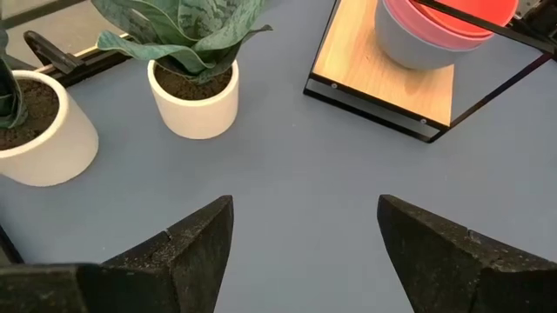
Distance from the jaw tips to the white plant pots at (193, 105) along the approach axis (centimeters)? Number only. 18.6
Is the closest approach of the TCP's axis to the white plant pots at (193, 105) within 4 centimeters? (Y/N) N
